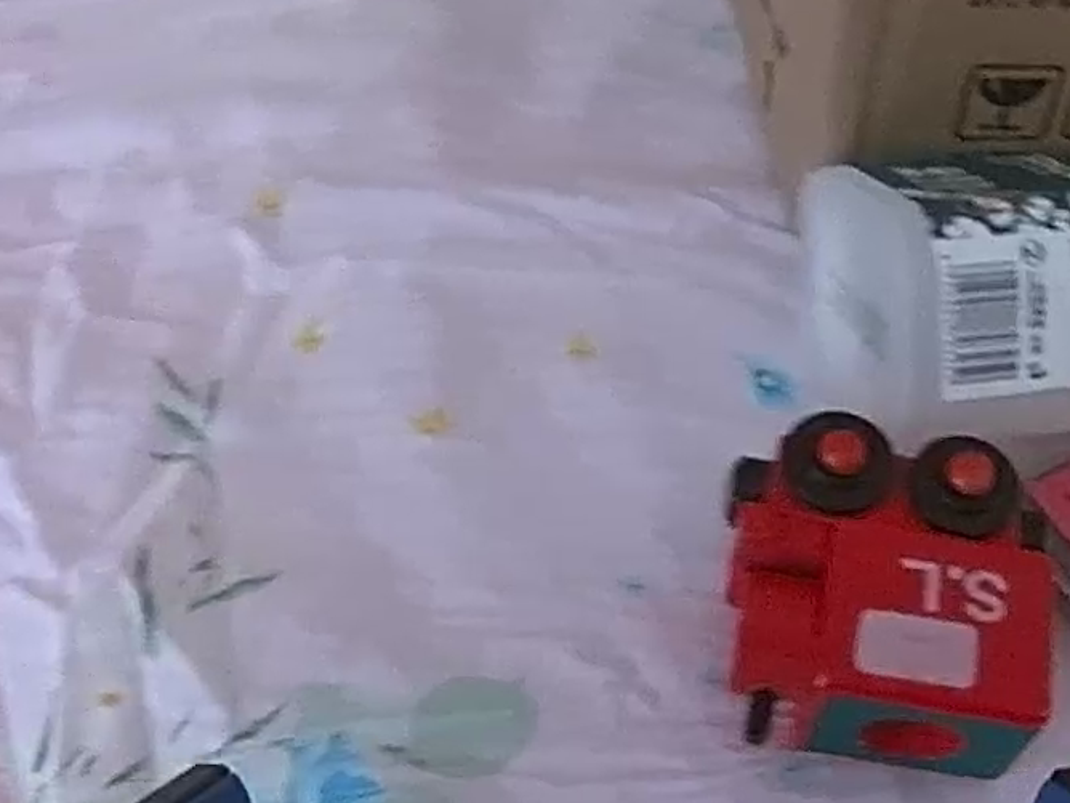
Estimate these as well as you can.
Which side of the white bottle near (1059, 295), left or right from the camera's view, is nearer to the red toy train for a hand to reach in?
left
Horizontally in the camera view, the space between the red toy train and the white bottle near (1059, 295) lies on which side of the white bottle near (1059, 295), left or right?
left
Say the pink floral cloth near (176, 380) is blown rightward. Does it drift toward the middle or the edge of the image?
the middle
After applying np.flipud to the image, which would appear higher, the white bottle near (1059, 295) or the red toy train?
the red toy train
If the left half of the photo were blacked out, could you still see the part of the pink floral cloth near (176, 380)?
no
